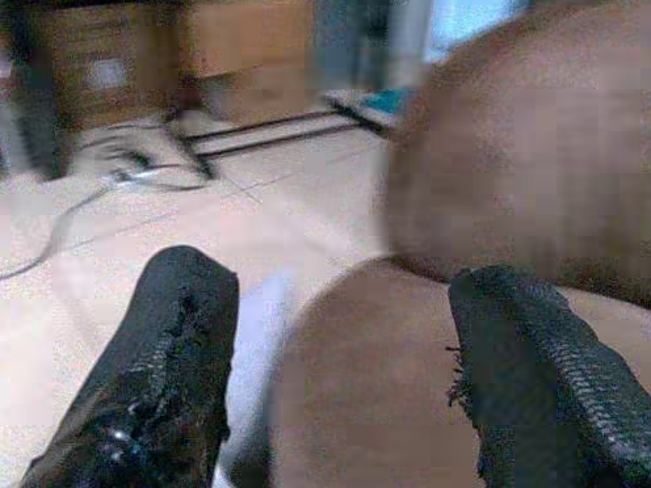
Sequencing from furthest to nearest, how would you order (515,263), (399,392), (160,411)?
(515,263) > (399,392) > (160,411)

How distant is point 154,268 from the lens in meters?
0.09

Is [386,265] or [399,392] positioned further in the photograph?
[386,265]

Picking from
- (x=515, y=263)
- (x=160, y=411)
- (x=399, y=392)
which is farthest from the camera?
(x=515, y=263)

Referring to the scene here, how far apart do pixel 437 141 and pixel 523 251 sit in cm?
16.9

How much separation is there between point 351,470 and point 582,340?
390 mm

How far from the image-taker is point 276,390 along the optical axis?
52.9 cm

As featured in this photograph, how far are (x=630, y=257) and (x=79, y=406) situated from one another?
668 mm

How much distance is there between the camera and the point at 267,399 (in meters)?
0.54

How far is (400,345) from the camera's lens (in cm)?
52.4

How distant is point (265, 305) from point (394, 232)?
171 mm

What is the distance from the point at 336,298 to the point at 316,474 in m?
0.22

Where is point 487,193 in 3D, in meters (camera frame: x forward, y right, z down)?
(0.579, 0.176, -0.054)

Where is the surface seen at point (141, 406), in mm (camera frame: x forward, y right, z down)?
(58, -20, 18)

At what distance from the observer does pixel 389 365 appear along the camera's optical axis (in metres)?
0.50

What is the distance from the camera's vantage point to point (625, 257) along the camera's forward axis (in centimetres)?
61.6

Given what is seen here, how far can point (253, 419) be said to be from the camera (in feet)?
1.71

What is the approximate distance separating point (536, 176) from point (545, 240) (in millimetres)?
82

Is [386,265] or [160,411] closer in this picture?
[160,411]

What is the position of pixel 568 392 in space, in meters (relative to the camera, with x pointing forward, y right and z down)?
(0.065, 0.029, 0.018)

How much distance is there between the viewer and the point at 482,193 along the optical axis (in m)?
0.58

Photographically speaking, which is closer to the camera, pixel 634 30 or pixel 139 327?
pixel 139 327

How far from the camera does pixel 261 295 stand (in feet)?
2.00
